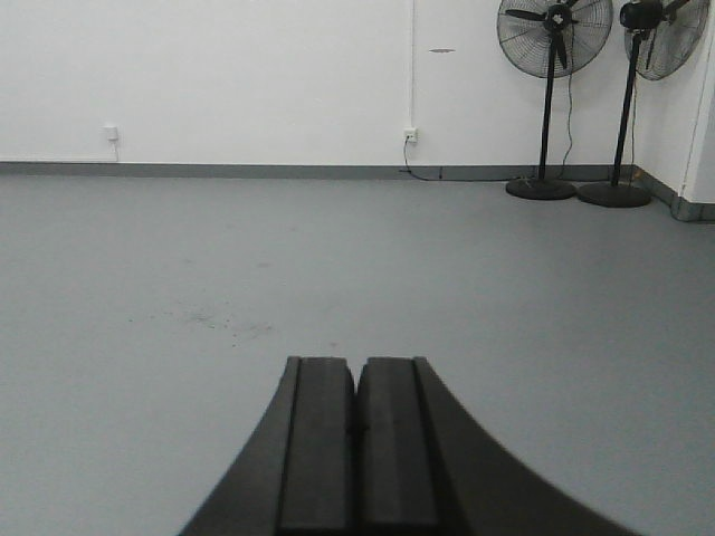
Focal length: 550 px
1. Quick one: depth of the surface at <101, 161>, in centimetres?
394.2 centimetres
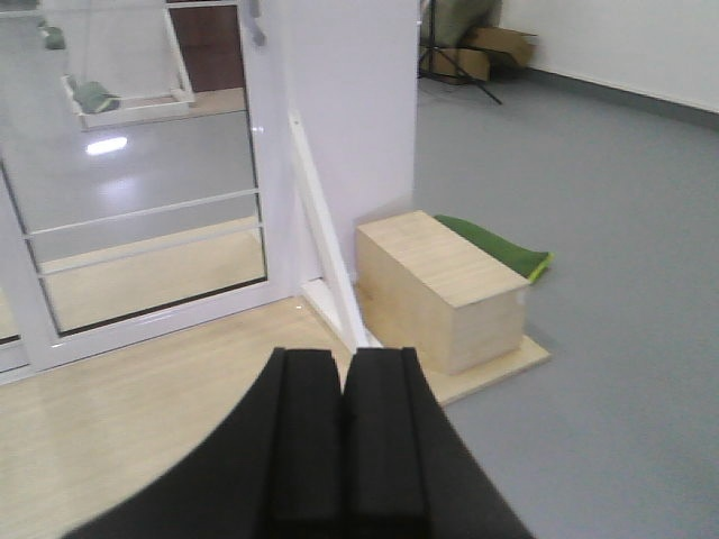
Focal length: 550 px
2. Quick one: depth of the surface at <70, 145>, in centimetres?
124.2 centimetres
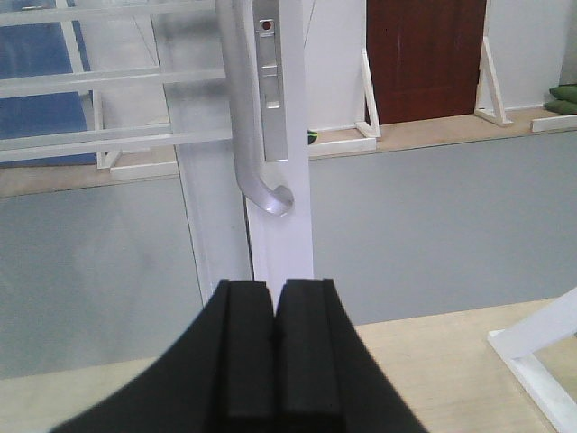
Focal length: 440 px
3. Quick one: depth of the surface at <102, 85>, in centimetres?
44.9 centimetres
